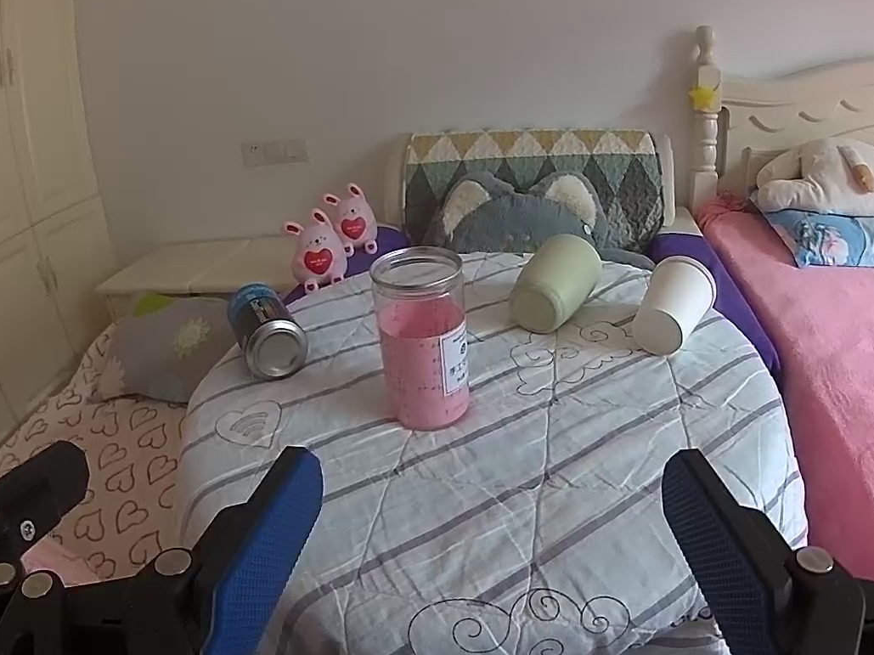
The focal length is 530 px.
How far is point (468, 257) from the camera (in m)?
0.748
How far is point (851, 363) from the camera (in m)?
0.703
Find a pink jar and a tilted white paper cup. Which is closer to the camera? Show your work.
Pink jar: at (423, 350), depth ≈ 38.4 cm
Tilted white paper cup: at (673, 302), depth ≈ 48.5 cm
Comparison: 38.4 < 48.5
Closer: pink jar
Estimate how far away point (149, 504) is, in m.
0.868
